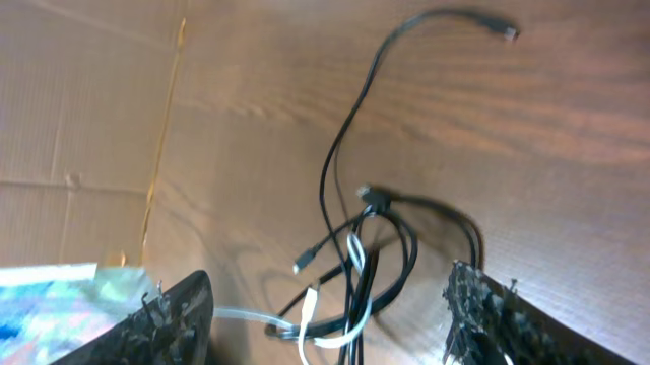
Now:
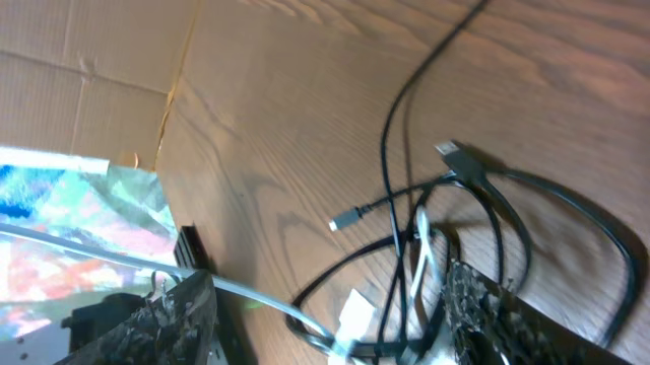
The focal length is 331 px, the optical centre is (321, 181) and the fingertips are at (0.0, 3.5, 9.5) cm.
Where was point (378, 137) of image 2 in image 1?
[319, 192]
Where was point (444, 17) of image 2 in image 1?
[346, 103]
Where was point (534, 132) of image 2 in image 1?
[410, 169]
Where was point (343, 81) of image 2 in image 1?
[289, 157]
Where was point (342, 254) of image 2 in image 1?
[306, 285]
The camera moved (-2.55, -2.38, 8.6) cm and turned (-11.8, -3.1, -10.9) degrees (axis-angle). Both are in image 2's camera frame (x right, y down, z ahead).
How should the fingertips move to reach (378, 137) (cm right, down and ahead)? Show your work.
Same point in image 1: (319, 192)
Lens distortion: small
Corrected for the turn = (319, 192) rotated by (11.8, 3.1, 10.9) degrees = (341, 125)
Disparity in x = 341 - 378 = -37 px
Pixels from centre = 341 - 321 = 20 px
Depth = (focal length * move right - pixels from centre * move ahead) / disparity = (331 * (-2.55) - 20 * 8.6) / (-37) = (-844.05 - 172) / (-37) = -1016.05 / (-37) = 27.5 cm
Right of the camera = (x - centre x) * depth / focal length = (378 - 321) * 27.5 / 331 = 4.7 cm
Down from the camera = (y - centre y) * depth / focal length = (137 - 181) * 27.5 / 331 = -3.7 cm
From the fingertips = (right, down, depth) - fingertips = (4.7, -3.7, 27.5) - (0.0, 3.5, 9.5) = (4.7, -7.2, 18.0) cm
Is that point where the fingertips would close? no
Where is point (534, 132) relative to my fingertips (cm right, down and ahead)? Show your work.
Same point in image 1: (410, 169)
Lens distortion: small
Corrected for the turn = (410, 169) rotated by (11.8, 3.1, 10.9) degrees = (439, 119)
Disparity in x = 439 - 534 = -95 px
Pixels from centre = 439 - 321 = 118 px
Depth = (focal length * move right - pixels from centre * move ahead) / disparity = (331 * (-2.55) - 118 * 8.6) / (-95) = (-844.05 - 1014.8) / (-95) = -1858.85 / (-95) = 19.6 cm
Right of the camera ~ 12.8 cm
Down from the camera ~ -2.9 cm
From the fingertips = (right, down, depth) - fingertips = (12.8, -2.9, 19.6) - (0.0, 3.5, 9.5) = (12.8, -6.4, 10.1) cm
Is that point where the fingertips would close? no
